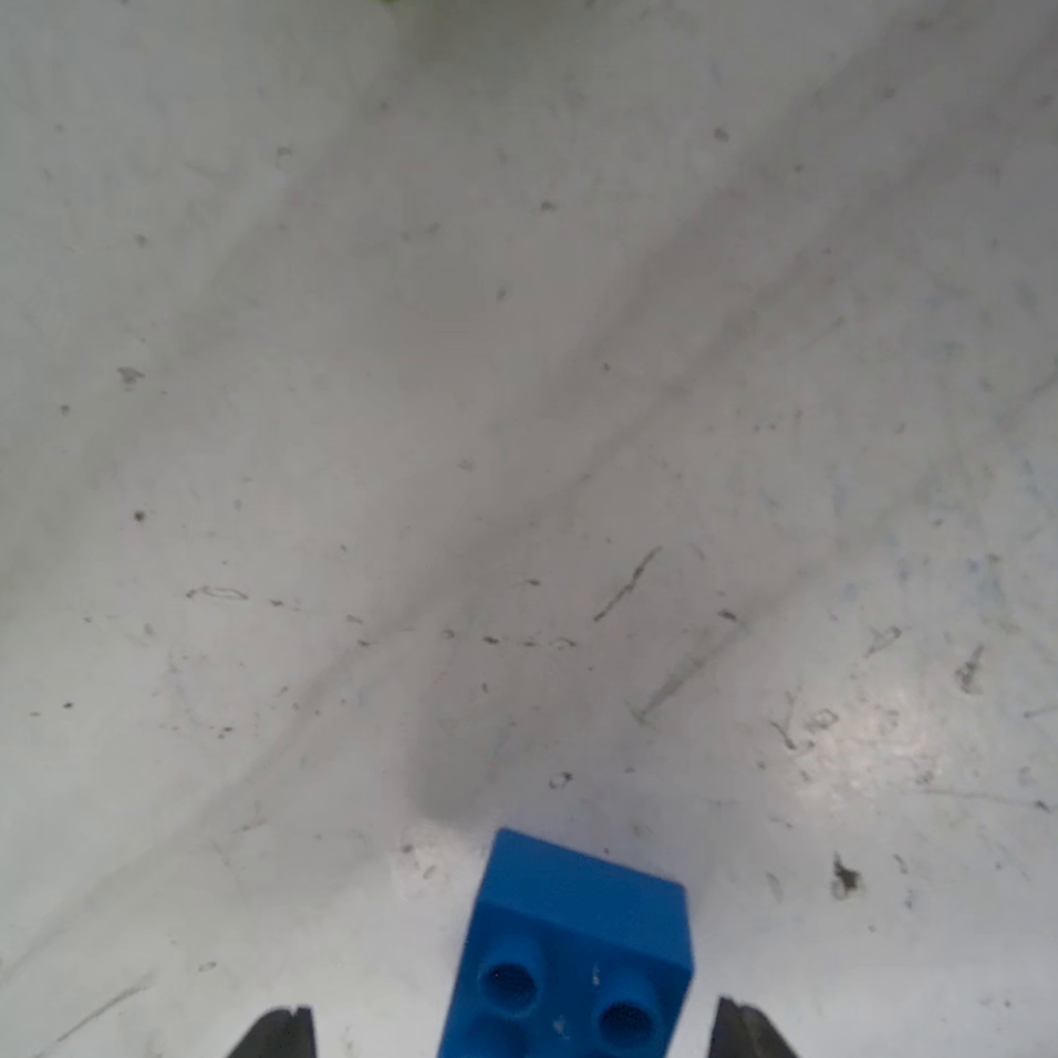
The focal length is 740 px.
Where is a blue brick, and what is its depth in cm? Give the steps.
Pixel: (573, 962)
Edge pixels: (461, 963), (673, 1030)
Size in pixels = √((673 - 461)² + (1030 - 963)²) = 222 px
Physical size ≈ 3.1 cm
Distance from the camera = focal length · physical size / size in pixels = 740 · 3.1 / 222 = 10.3 cm
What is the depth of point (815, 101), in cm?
9.2
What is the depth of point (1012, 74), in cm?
8.8
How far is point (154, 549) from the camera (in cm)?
12.1
